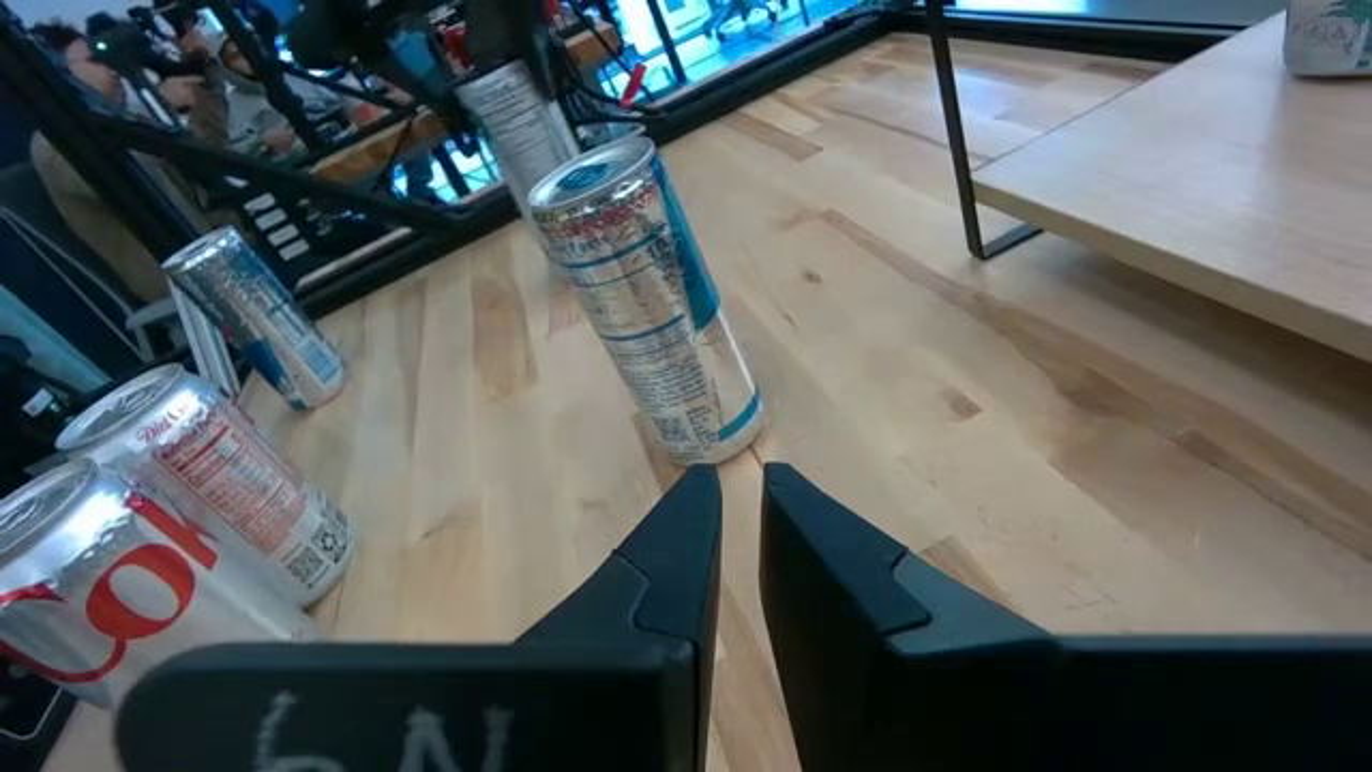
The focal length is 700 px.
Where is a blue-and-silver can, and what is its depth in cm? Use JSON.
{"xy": [217, 269], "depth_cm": 47.5}
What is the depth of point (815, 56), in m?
0.738
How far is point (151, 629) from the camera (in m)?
0.218
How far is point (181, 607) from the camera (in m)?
0.224
